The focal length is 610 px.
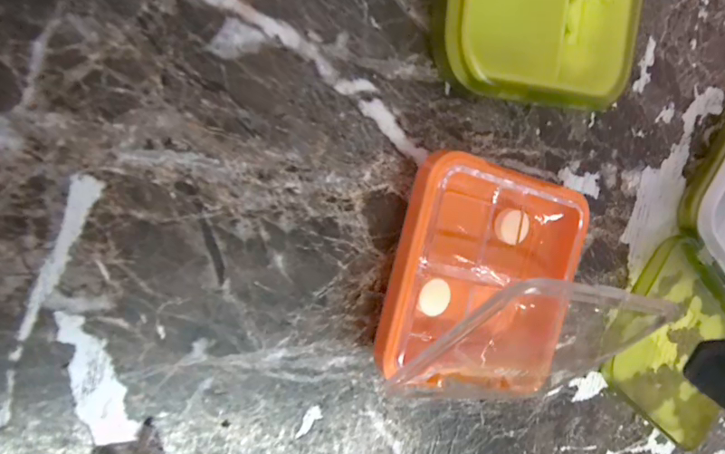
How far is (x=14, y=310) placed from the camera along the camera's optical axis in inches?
6.05

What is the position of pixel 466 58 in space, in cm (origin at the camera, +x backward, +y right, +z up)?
(-16.6, 2.9, 4.3)

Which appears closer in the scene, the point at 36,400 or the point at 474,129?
the point at 36,400

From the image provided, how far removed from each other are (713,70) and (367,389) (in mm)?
189

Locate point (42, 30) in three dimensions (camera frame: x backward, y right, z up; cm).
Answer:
(-14.6, -6.2, 3.7)

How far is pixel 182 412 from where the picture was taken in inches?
6.81

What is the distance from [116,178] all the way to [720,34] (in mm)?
229

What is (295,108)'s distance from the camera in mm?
169

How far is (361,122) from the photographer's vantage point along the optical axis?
17.7 cm

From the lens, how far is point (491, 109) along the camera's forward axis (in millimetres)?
194

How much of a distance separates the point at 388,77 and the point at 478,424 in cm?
12.0

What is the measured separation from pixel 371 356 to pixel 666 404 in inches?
6.54

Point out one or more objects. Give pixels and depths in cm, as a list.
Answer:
- orange box (479, 269): 18.5 cm

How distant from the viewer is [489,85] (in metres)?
0.170

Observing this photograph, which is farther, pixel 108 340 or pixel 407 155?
pixel 407 155

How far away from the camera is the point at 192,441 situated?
0.176 meters

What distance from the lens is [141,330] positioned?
0.165 meters
